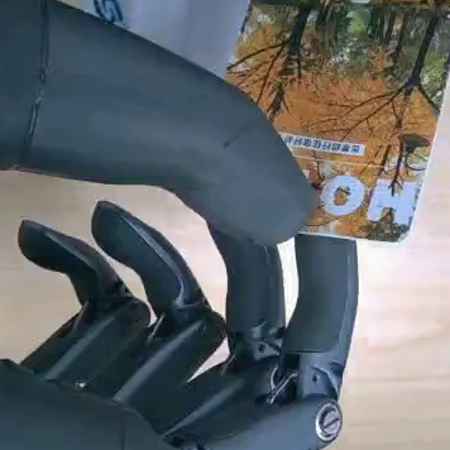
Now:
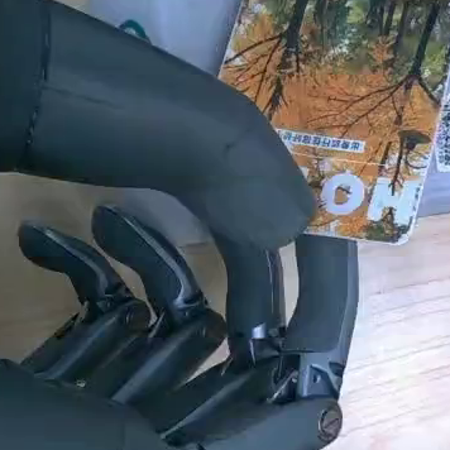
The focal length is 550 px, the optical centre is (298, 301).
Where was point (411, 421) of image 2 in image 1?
hidden
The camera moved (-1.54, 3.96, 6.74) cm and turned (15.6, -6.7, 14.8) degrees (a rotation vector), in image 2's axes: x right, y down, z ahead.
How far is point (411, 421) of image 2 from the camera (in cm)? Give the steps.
Match in image 1: hidden, so can't triangulate
Depth ~ 20.3 cm
